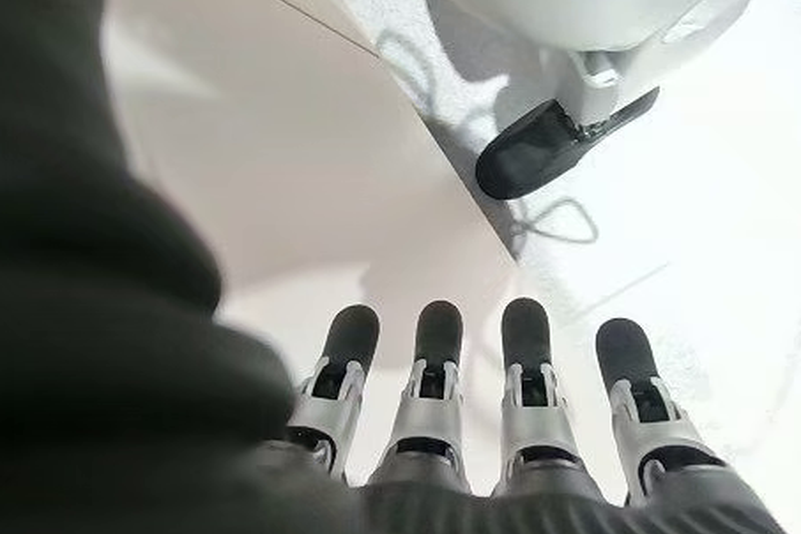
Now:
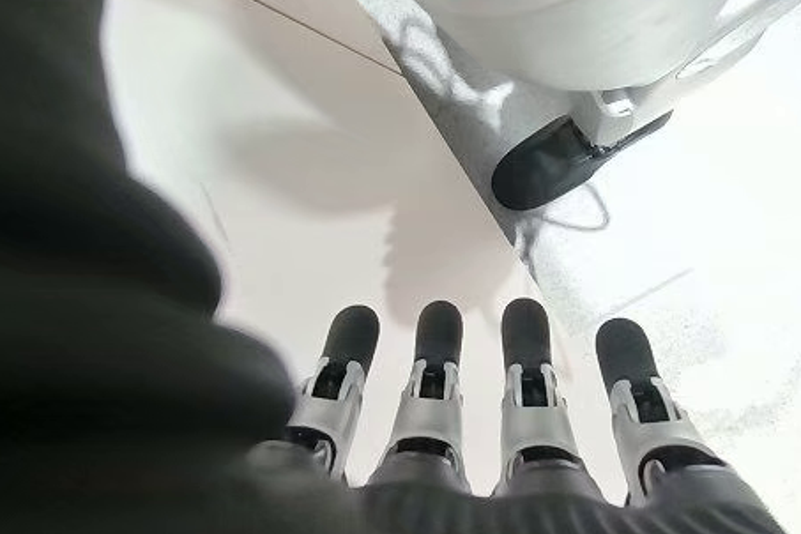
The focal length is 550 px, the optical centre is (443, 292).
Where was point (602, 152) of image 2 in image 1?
[587, 137]
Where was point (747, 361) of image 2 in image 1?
[739, 350]
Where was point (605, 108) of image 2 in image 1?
[589, 80]
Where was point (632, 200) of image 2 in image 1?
[618, 188]
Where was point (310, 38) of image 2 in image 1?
[280, 9]
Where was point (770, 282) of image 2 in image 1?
[760, 268]
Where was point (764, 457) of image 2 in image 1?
[759, 448]
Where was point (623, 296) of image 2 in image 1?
[612, 286]
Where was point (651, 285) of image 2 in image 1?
[640, 274]
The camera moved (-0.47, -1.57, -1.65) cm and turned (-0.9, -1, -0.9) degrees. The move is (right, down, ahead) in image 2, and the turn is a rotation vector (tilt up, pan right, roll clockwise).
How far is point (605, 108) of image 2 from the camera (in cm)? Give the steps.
Match in image 1: (589, 80)
Lens distortion: small
Without the rotation = (589, 80) rotated by (0.9, 1, 0.9) degrees = (604, 71)
Shift in y = 71 − 108 = -37 px
Pixels from centre = 71 − 292 = -221 px
Depth = (focal length × move down − pixels from centre × move ahead) / shift = (550 × (-1.57) − (-221) × (-1.65)) / (-37) = (-863.5 − 364.65) / (-37) = -1228.15 / (-37) = 33.2 cm
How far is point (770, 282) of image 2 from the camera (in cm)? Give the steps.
Match in image 1: (760, 268)
Lens distortion: too large to triangulate
Depth by eye ≈ 51.2 cm
